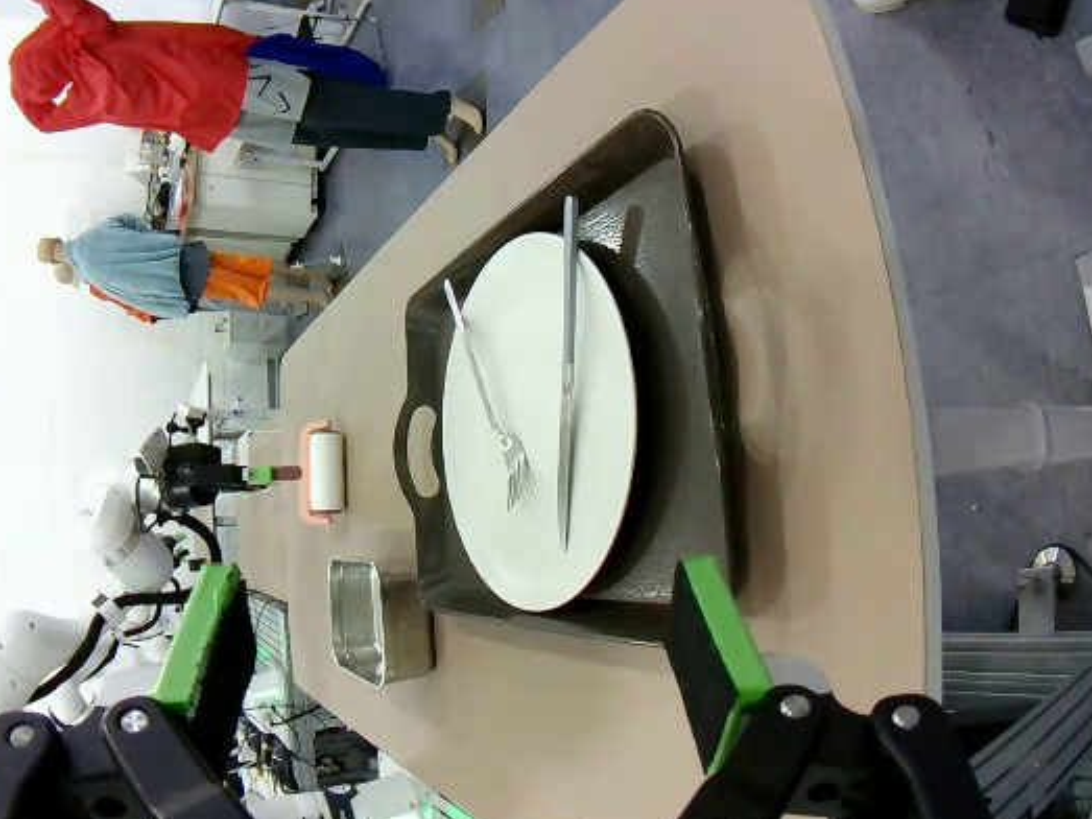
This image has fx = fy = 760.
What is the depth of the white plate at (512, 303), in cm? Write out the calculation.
Actual size ≈ 25.4 cm
Opposite edges: (539, 235), (539, 611)
Size in pixels = 611 - 235 = 376 px
Distance from the camera = focal length * actual size / size in pixels = 760 * 25.4 / 376 = 51.3 cm
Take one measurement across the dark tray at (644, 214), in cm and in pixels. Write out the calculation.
Actual size ≈ 28.9 cm
Opposite edges: (538, 192), (580, 633)
Size in pixels = sqrt((580 - 538)^2 + (633 - 192)^2) = 443 px
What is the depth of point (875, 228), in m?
0.296
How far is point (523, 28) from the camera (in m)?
2.244
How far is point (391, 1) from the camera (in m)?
3.437
